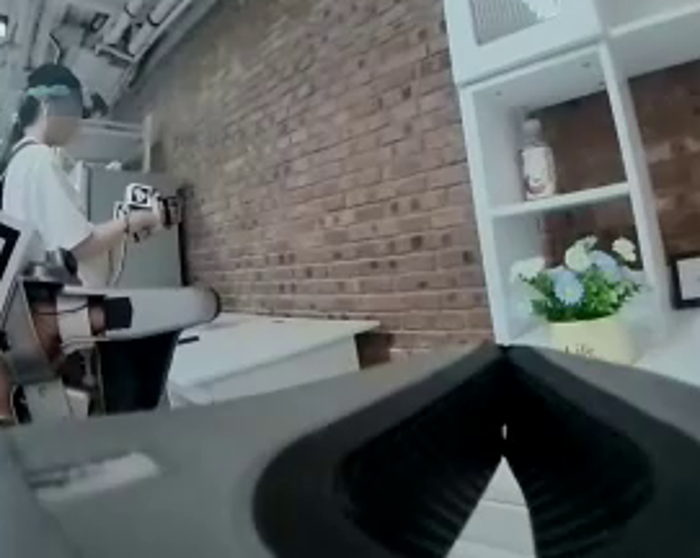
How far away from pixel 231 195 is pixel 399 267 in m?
1.11

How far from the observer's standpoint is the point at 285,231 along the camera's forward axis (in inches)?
66.77

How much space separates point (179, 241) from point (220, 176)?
0.62 metres

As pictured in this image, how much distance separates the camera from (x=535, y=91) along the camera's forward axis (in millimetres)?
646

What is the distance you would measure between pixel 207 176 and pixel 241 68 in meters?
0.62

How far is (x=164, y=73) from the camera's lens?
2.76 m

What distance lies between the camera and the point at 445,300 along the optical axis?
45.53 inches

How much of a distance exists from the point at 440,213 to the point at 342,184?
43.5cm

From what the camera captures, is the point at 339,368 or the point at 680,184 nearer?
the point at 680,184

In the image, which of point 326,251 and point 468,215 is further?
point 326,251

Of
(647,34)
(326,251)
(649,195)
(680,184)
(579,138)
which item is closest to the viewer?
(647,34)

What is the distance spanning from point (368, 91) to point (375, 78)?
54 mm

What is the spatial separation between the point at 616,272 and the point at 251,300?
67.98 inches

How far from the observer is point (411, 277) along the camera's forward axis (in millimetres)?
1235

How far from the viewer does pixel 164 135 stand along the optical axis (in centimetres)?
273.7

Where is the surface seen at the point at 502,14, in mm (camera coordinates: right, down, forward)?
(250, -474, 558)

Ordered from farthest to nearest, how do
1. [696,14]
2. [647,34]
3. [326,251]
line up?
[326,251], [647,34], [696,14]

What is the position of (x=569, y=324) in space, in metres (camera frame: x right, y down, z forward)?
(0.281, 0.075, 0.478)

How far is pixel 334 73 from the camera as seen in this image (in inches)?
54.09

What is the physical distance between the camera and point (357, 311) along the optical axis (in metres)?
1.44

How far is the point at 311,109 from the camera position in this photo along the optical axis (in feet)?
4.88

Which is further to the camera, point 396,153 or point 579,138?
point 396,153

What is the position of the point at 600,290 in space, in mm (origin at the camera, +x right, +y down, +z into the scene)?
(310, 32, 441)
